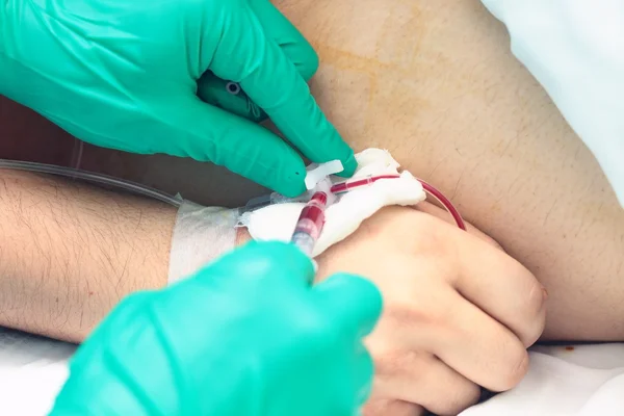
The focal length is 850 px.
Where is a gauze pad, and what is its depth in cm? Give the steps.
Pixel: (344, 203)
Edges: (253, 236), (415, 178)
Size in the image = √((415 − 253)² + (236 − 178)²) = 172 px
Physical size ≈ 7.2 cm
Depth = focal length × physical size / size in the image = 850 × 7.2 / 172 = 35.6 cm
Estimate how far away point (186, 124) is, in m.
0.37
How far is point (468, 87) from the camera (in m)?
0.36
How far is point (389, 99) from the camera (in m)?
0.37
